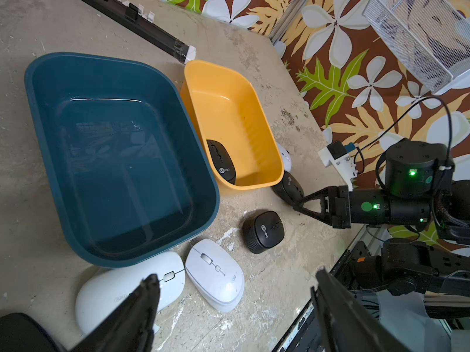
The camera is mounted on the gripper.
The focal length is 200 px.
Operator: To move the dark blue plastic tub at (133,185) closer to the middle of the picture, which way would it have to go, right or left?
Robot: right
Operator: Does moving the dark blue plastic tub at (133,185) to the image centre require increasing its x-coordinate?
Robot: yes
